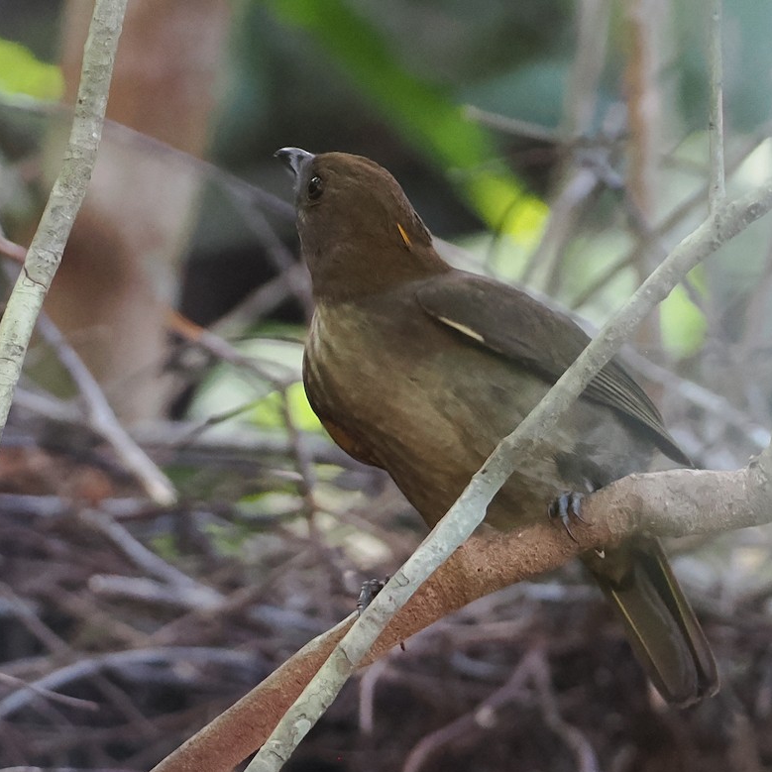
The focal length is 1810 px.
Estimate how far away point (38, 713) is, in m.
0.637
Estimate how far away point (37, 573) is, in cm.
67.2
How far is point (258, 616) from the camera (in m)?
0.663
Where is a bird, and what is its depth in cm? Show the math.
Position in the image: (471, 389)
Edge pixels: (280, 152), (717, 684)
Size in pixels = sqrt((717 - 280)^2 + (684 - 152)^2) = 688 px
Physical size: about 20.5 cm
Distance = focal length * physical size / size in pixels = 1810 * 20.5 / 688 = 53.9 cm
